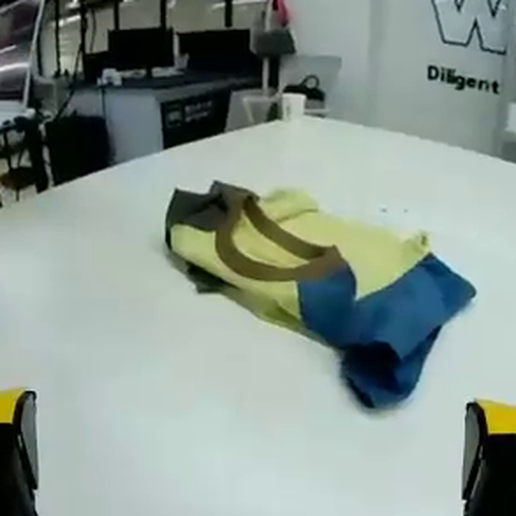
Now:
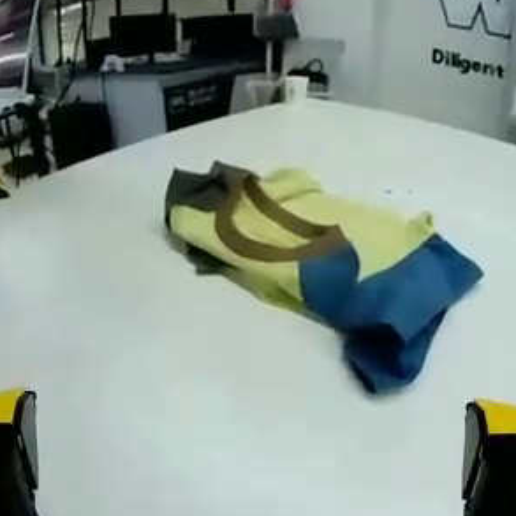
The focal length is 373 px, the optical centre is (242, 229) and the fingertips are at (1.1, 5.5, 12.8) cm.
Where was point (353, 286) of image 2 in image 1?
[351, 305]
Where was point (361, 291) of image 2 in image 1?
[358, 310]
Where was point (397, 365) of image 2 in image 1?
[393, 381]
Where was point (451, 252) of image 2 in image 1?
[445, 271]
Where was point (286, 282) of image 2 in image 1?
[285, 301]
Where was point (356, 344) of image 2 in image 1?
[353, 361]
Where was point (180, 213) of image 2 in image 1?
[181, 233]
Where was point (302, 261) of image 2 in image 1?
[300, 281]
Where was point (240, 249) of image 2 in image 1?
[240, 268]
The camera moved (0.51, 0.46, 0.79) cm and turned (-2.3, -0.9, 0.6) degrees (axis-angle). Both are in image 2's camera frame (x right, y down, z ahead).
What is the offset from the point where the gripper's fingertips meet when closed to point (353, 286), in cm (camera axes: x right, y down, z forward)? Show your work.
In image 1: (351, 305)
Lens distortion: small
Corrected for the turn = (351, 305) rotated by (2.3, 0.9, -0.6) degrees = (357, 289)
Parallax in x = 357 - 353 = 4 px, too small to triangulate
Depth by eye: about 27.4 cm
Right of the camera: about 8.5 cm
Down from the camera: about 4.3 cm
Offset = (right, down, depth) - fingertips = (8.5, 4.3, 27.4) - (1.1, 5.5, 12.8) = (7.4, -1.2, 14.6) cm
If I closed now, would that point be between the fingertips? no
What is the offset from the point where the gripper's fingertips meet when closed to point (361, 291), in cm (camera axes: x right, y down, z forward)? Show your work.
In image 1: (358, 310)
Lens distortion: small
Corrected for the turn = (358, 310) rotated by (2.3, 0.9, -0.6) degrees = (364, 294)
Parallax in x = 364 - 361 = 3 px, too small to triangulate
Depth by eye: about 26.7 cm
Right of the camera: about 9.0 cm
Down from the camera: about 4.6 cm
Offset = (right, down, depth) - fingertips = (9.0, 4.6, 26.7) - (1.1, 5.5, 12.8) = (7.9, -0.9, 13.9) cm
If I closed now, would that point be between the fingertips? no
